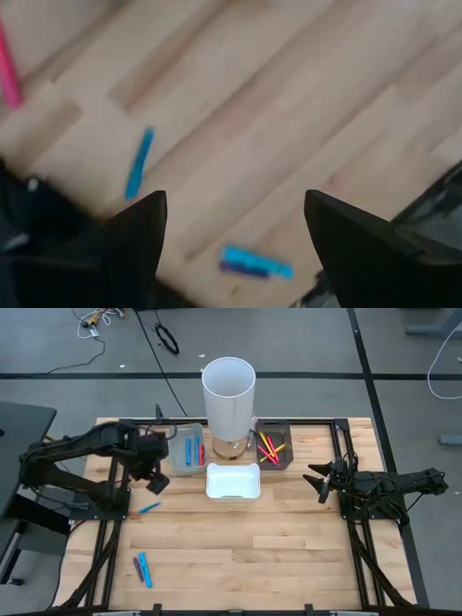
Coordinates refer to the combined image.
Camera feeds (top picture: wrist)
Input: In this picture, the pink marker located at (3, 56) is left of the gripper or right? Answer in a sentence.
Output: The side of the gripper that the pink marker located at (3, 56) is on is the left.
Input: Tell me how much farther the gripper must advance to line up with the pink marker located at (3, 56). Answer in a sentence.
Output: The remaining forward travel before the fingers are even with the pink marker located at (3, 56) is 18 centimeters.
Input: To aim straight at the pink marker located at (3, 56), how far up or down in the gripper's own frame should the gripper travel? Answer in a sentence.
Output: The TCP, moving up or down in the tool frame to center on the pink marker located at (3, 56), needs to go 6 centimeters up.
